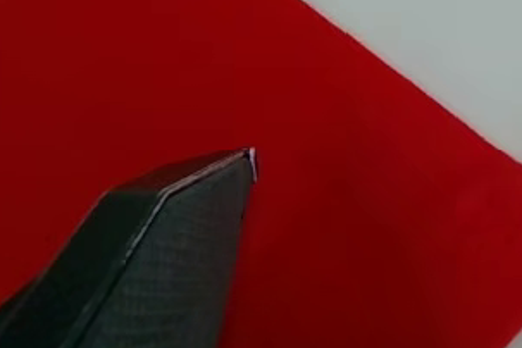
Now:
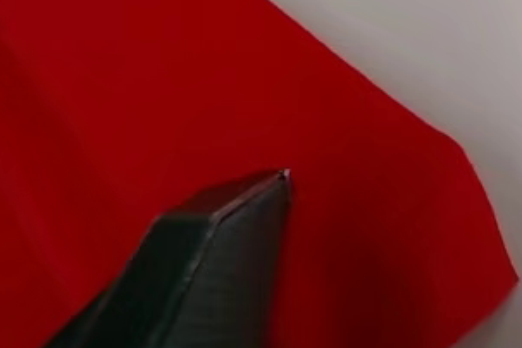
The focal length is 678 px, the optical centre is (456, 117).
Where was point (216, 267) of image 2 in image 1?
on the gripper
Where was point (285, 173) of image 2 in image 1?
on the gripper
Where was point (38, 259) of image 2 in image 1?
out of view
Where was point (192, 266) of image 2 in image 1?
on the gripper
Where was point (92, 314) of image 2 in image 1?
on the gripper
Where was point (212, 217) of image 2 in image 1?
on the gripper
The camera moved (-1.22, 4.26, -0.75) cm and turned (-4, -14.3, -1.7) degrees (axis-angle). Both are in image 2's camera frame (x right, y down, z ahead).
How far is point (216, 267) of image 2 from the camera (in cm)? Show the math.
In image 1: it moves with the camera, so can't triangulate
Estimated depth ≈ 7.0 cm
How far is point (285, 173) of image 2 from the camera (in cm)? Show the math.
In image 1: it moves with the camera, so can't triangulate
Estimated depth ≈ 10.0 cm
